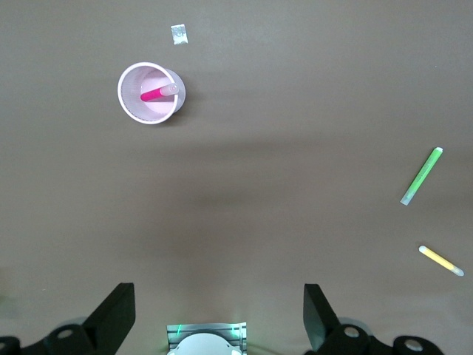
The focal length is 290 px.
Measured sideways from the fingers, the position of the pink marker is 3.4 in to the left.
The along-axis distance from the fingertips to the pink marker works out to 10.5 in.
